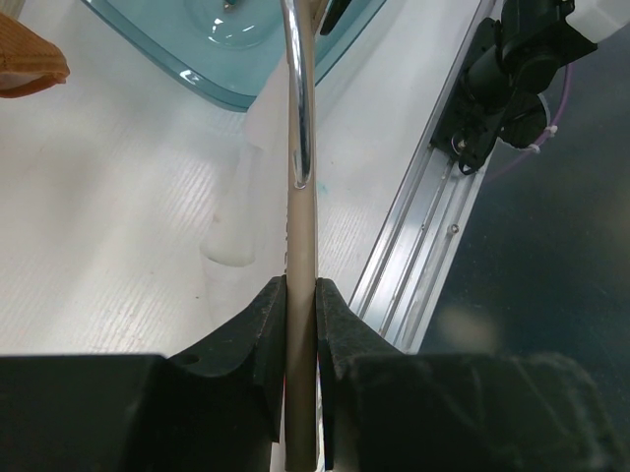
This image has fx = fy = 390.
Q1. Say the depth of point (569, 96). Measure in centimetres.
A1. 51.1 centimetres.

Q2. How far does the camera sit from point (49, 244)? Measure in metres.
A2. 0.325 metres.

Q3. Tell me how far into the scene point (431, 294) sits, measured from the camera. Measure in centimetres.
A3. 41.3 centimetres.

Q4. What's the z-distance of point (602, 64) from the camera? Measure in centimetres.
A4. 53.8 centimetres.

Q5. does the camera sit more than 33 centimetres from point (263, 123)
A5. No.

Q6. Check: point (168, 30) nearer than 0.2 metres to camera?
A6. No.

